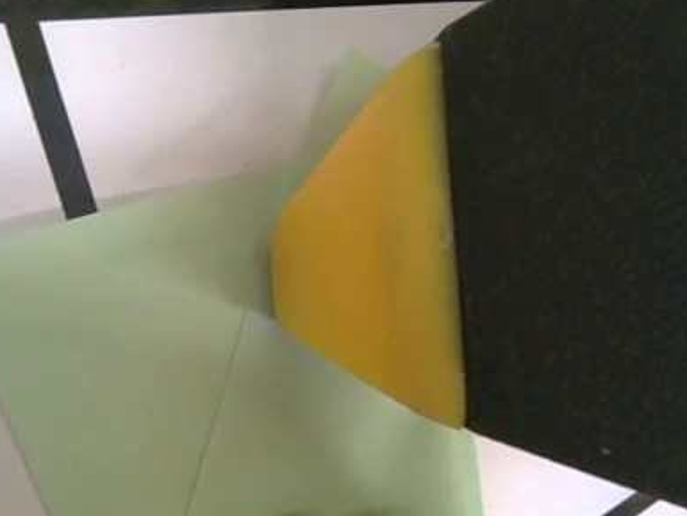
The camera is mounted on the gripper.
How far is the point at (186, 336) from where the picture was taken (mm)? 93
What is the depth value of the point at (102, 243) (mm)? 90
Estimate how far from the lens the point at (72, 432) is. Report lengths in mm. 84
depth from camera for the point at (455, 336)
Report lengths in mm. 63
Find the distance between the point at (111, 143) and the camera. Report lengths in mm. 93
